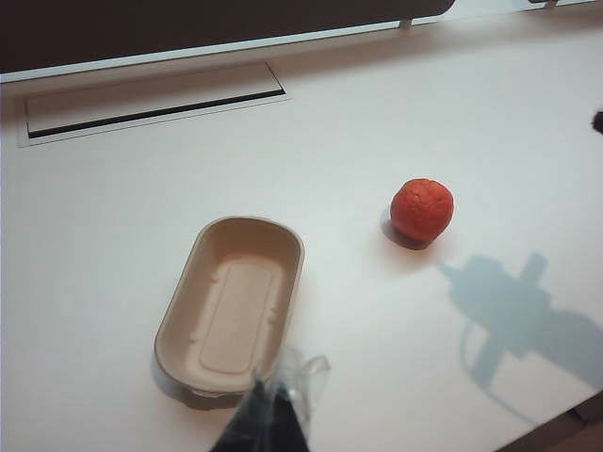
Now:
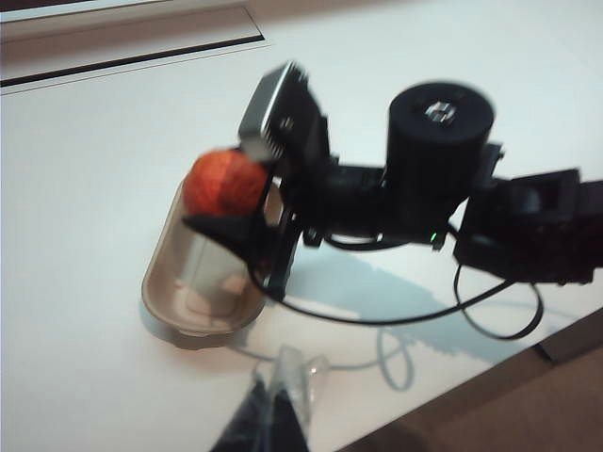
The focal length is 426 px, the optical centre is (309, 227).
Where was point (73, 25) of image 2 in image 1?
[103, 80]
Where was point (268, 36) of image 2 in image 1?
[288, 90]
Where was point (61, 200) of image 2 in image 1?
[81, 249]
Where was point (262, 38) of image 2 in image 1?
[283, 92]
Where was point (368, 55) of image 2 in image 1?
[388, 107]
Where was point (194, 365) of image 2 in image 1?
[205, 428]
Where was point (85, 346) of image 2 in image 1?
[94, 403]
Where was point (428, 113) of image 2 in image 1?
moved
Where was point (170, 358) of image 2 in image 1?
[180, 419]
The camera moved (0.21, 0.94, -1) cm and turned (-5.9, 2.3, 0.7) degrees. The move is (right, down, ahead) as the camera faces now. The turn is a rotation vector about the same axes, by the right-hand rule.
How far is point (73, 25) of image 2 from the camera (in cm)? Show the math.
Match in image 1: (103, 80)
Lens distortion: small
With the camera's turn undone = (103, 80) rotated by (5.9, -2.3, -0.7) degrees = (70, 28)
Shift in x = 70 - 73 = -3 px, too small to triangulate
Depth by eye ≈ 65.5 cm
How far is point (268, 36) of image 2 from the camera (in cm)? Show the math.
Match in image 1: (288, 90)
Lens distortion: small
With the camera's turn undone = (288, 90) rotated by (5.9, -2.3, -0.7) degrees = (268, 40)
Shift in y = 40 - 36 = 4 px, too small to triangulate
Depth by eye ≈ 69.8 cm
